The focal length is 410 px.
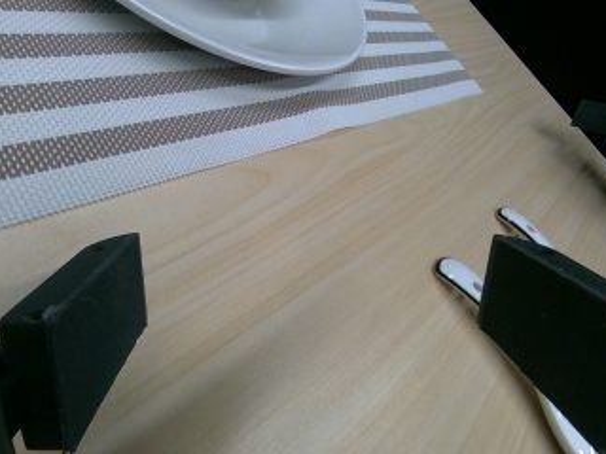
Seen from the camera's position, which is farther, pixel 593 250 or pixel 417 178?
pixel 593 250

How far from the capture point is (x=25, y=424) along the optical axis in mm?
59

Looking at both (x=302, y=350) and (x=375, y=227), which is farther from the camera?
(x=375, y=227)

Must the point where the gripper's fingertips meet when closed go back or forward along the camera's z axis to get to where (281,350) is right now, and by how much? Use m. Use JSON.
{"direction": "forward", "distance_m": 0.023}

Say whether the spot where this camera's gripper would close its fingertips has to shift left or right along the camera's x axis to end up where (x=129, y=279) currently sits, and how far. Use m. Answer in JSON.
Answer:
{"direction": "left", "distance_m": 0.037}

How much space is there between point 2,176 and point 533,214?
31.0 centimetres

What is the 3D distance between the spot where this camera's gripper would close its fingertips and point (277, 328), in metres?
0.039

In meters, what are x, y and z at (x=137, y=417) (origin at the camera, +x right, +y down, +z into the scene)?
(-0.043, 0.050, 0.104)

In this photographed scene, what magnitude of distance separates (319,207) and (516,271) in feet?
0.336

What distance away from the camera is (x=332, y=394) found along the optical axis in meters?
0.139

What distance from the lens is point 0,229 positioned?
4.20 inches

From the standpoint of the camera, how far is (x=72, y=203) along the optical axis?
12.1 cm

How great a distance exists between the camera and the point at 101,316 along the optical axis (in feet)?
0.227

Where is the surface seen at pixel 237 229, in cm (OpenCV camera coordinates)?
(-2.4, 0.1, 15.1)

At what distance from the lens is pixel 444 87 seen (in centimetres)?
32.5

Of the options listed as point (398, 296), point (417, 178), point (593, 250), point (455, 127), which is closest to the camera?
point (398, 296)

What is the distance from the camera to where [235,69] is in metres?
0.196

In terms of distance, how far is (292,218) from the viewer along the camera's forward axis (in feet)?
0.554

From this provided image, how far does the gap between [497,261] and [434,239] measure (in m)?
0.126

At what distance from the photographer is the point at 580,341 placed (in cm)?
7.4

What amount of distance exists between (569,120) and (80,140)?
1.679 feet

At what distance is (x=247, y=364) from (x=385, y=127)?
0.170m

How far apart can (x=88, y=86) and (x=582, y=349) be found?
16.2 centimetres

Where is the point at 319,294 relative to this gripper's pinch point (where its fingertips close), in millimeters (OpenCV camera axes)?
(4, 18, 43)

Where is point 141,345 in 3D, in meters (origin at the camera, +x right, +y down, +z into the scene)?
(-0.046, 0.033, 0.112)

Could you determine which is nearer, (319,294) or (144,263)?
(144,263)

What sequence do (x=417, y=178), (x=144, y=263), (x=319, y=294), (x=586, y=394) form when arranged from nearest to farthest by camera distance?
1. (x=586, y=394)
2. (x=144, y=263)
3. (x=319, y=294)
4. (x=417, y=178)
